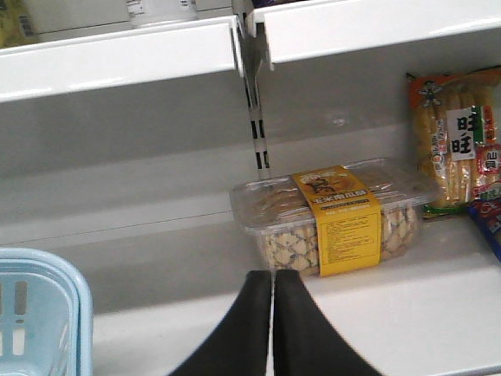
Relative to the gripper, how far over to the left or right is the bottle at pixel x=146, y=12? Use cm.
8.9 centimetres to the left.
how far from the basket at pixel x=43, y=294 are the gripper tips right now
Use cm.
~27.2 centimetres.
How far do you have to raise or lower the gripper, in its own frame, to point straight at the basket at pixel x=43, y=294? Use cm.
11.6 centimetres down.
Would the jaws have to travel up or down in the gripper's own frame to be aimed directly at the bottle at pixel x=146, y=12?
Up.
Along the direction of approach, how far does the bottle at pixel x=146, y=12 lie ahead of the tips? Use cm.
~23.6 centimetres.
